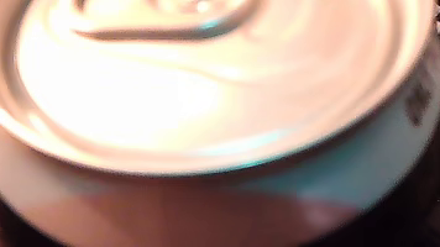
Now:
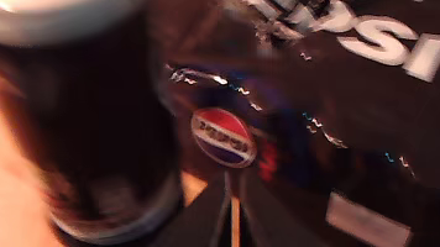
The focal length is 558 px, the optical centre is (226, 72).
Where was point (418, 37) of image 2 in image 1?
out of view
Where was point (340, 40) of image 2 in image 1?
out of view
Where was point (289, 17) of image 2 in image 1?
out of view
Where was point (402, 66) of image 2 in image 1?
out of view
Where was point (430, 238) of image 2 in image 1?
out of view
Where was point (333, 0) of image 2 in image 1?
out of view
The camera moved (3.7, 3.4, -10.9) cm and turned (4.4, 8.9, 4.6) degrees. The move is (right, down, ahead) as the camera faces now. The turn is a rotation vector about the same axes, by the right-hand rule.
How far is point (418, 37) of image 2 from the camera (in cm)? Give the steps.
Match in image 1: out of view, so can't triangulate
Estimated depth ≈ 47.8 cm
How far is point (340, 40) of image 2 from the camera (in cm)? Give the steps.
Match in image 1: out of view, so can't triangulate
Estimated depth ≈ 48.1 cm
